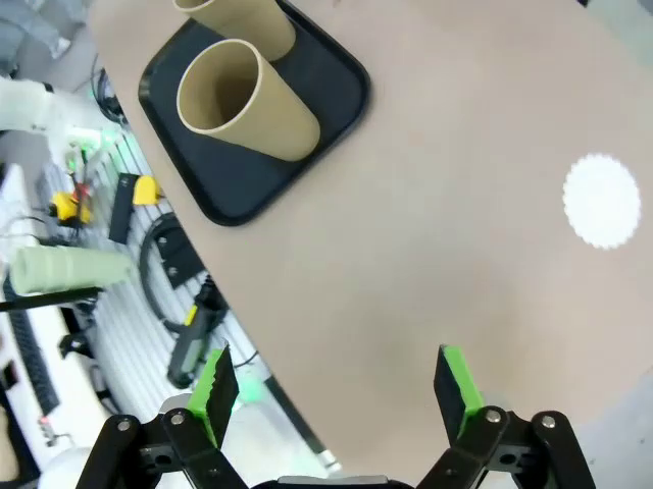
### How far back from the lens is the point at <562, 453> in cm?
7.3 cm

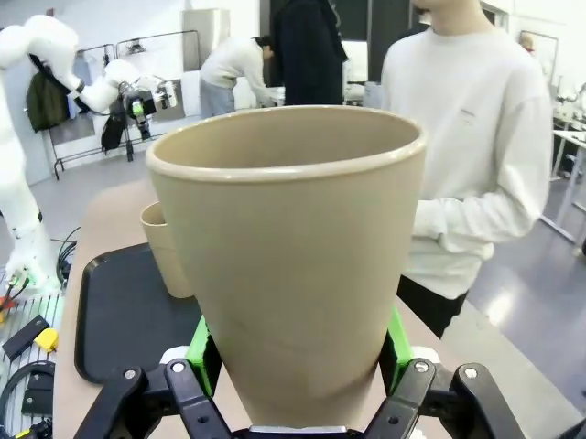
### How far back from the lens is the point at <374, 91> in cm?
292.0 cm

